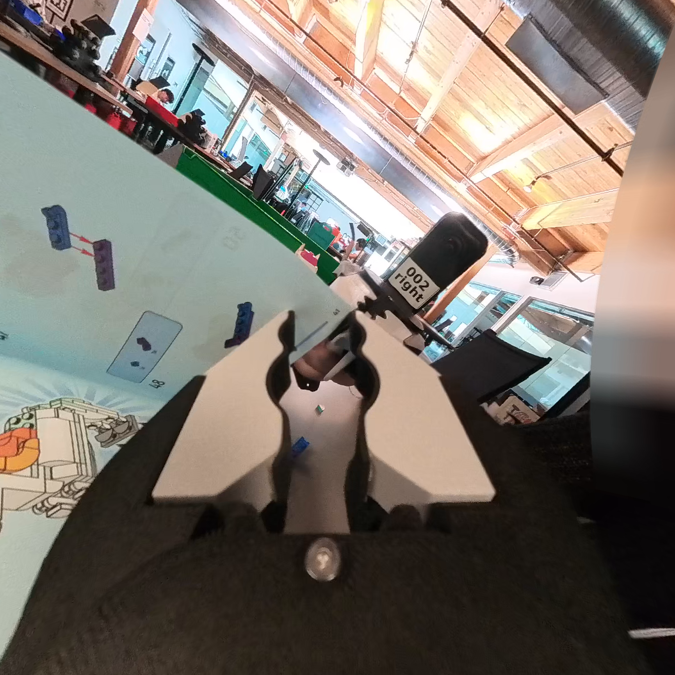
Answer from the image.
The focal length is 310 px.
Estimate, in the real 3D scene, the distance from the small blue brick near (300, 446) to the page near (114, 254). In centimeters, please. Around 17 cm, point to point.
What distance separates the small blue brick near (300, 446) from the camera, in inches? It's 9 in away.
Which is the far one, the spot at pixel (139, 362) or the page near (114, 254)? The spot at pixel (139, 362) is deeper.
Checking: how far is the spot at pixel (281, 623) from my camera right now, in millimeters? Around 42 mm.
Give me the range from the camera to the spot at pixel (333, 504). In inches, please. Looks like 8 in.
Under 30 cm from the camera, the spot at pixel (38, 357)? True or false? True
